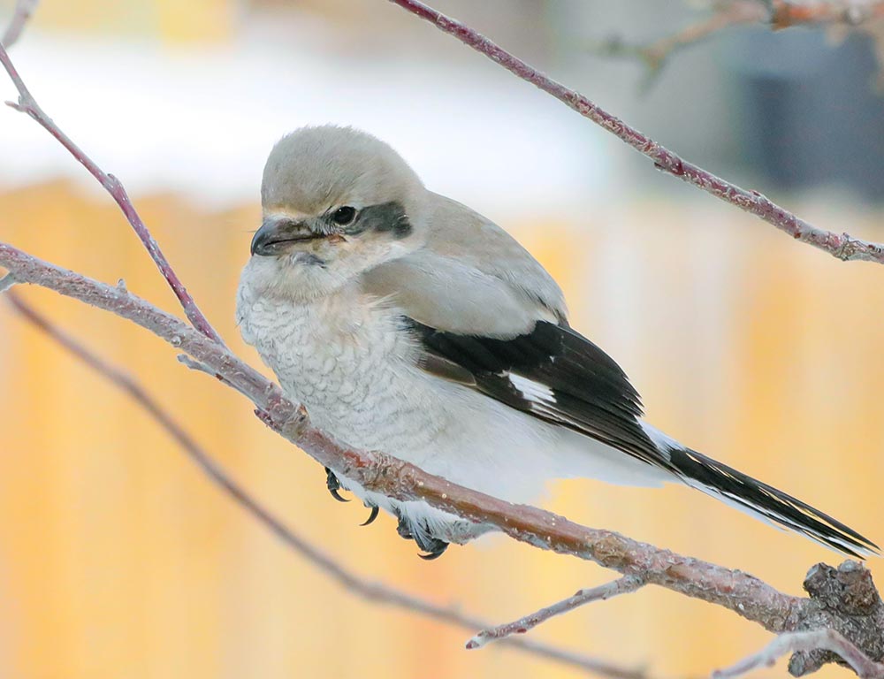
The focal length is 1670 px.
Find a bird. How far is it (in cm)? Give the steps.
Pixel: (448, 346)
Opposite edges: (262, 217), (872, 553)
Size in the image = √((872 - 262)² + (553 - 217)²) = 696 px
Actual size ≈ 21.0 cm
Distance = focal length × actual size / size in the image = 1670 × 21.0 / 696 = 50.4 cm
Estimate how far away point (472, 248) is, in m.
0.523
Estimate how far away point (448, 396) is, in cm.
50.3
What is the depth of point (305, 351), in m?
0.490
